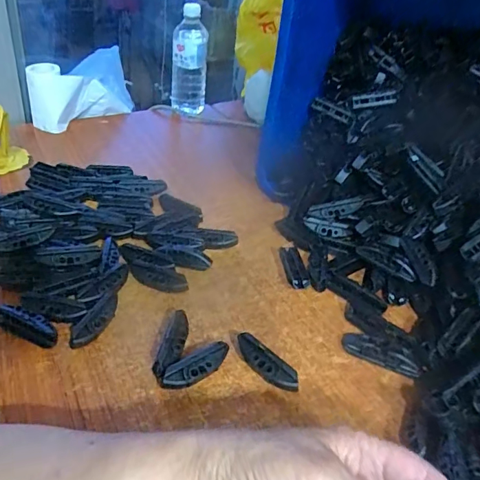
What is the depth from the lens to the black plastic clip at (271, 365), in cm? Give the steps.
Edges: (236, 340), (298, 389)
Real span across the view ~ 7.3 cm
Span in pixels = sqrt((298 - 236)**2 + (389 - 340)**2) = 79 px
Focal length ~ 450 px
Depth = focal length * real span / span in pixels = 450 * 7.3 / 79 = 41.6 cm
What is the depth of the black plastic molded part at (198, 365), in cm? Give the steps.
Edges: (161, 386), (229, 346)
Real span across the view ~ 7.2 cm
Span in pixels = sqrt((229 - 161)**2 + (386 - 346)**2) = 79 px
Depth = focal length * real span / span in pixels = 450 * 7.2 / 79 = 41.0 cm
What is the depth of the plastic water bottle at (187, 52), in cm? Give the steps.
Edges: (191, 2), (188, 115)
Real span across the view ~ 23.1 cm
Span in pixels = sqrt((191 - 188)**2 + (115 - 2)**2) = 113 px
Depth = focal length * real span / span in pixels = 450 * 23.1 / 113 = 92.0 cm
